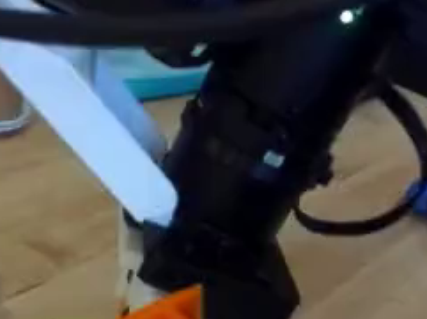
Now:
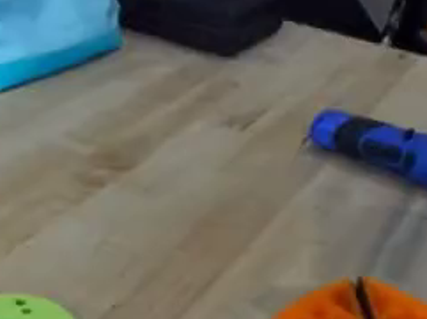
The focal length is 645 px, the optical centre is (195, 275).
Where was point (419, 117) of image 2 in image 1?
out of view
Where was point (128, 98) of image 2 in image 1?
hidden
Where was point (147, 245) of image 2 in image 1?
hidden
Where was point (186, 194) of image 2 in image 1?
hidden
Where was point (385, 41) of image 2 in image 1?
out of view
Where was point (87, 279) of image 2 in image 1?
hidden
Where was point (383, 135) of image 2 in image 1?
out of view
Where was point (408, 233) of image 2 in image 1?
out of view
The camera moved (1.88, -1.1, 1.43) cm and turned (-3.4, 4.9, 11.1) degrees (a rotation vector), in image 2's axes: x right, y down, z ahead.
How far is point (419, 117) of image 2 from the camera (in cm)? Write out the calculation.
In image 1: out of view, so can't triangulate
Depth: about 71.4 cm
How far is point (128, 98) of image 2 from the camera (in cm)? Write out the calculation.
In image 1: hidden, so can't triangulate
Depth: about 68.2 cm
